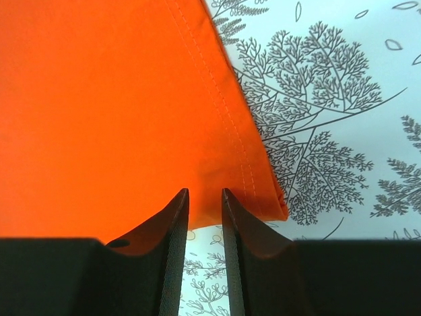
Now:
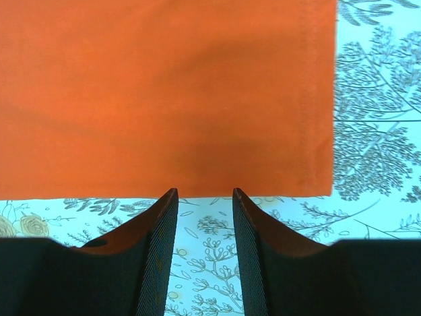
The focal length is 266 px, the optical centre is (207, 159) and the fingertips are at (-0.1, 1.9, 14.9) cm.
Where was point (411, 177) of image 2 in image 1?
[368, 185]
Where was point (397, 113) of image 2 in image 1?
[307, 119]
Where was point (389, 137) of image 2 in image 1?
[313, 146]
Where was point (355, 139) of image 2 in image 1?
[277, 157]
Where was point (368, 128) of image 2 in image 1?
[285, 143]
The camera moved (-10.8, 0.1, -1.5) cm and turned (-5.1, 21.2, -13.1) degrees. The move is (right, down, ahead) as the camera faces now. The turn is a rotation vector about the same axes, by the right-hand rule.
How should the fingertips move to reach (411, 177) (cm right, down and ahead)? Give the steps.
In image 1: (368, 185)
Lens distortion: small
Corrected for the turn = (368, 185) rotated by (5.1, -21.2, 13.1) degrees = (248, 180)
Shift in x = 248 − 411 = -163 px
Pixels from centre = 248 − 207 = 41 px
Depth = (focal length × move right − pixels from centre × move ahead) ÷ shift = (266 × (-10.8) − 41 × (-1.5)) ÷ (-163) = (-2872.8 − (-61.5)) ÷ (-163) = -2811.3 ÷ (-163) = 17.2 cm
Right of the camera ≈ 13.5 cm
Down from the camera ≈ 1.2 cm
From the fingertips = (right, down, depth) − fingertips = (13.5, 1.2, 17.2) − (-0.1, 1.9, 14.9) = (13.6, -0.7, 2.3) cm
If I closed now, would that point be between the fingertips? no
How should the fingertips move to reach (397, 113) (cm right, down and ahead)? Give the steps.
In image 1: (307, 119)
Lens distortion: small
Corrected for the turn = (307, 119) rotated by (5.1, -21.2, 13.1) degrees = (214, 110)
Shift in x = 214 − 397 = -183 px
Pixels from centre = 214 − 207 = 7 px
Depth = (focal length × move right − pixels from centre × move ahead) ÷ shift = (266 × (-10.8) − 7 × (-1.5)) ÷ (-183) = (-2872.8 − (-10.5)) ÷ (-183) = -2862.3 ÷ (-183) = 15.6 cm
Right of the camera ≈ 11.3 cm
Down from the camera ≈ -2.8 cm
From the fingertips = (right, down, depth) − fingertips = (11.3, -2.8, 15.6) − (-0.1, 1.9, 14.9) = (11.4, -4.7, 0.7) cm
If I closed now, would that point be between the fingertips? no
